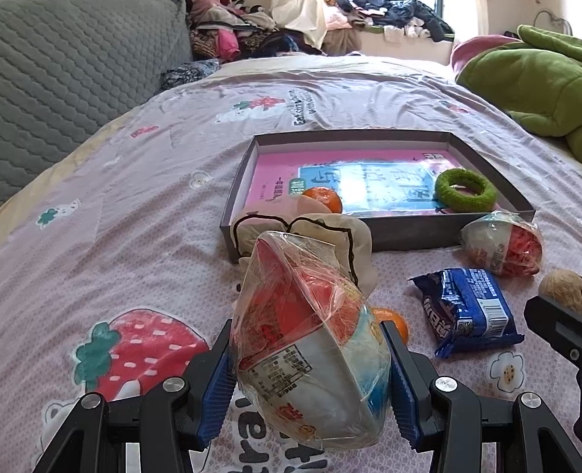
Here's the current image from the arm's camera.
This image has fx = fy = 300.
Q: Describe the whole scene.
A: A gripper holds a shiny red and cream wrapped package above a surface covered with a pale patterned cloth. Around it are a rectangular tray with a pink and blue inside, a dark blue packet and a cream pouch with dark trim. A grey textured backrest is on the left, a green cushioned item is on the right, and a pile of clothes or fabric is in the background.
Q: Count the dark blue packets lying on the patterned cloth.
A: There is one dark blue packet.
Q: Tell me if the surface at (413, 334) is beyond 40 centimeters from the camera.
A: no
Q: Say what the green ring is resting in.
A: The rectangular tray
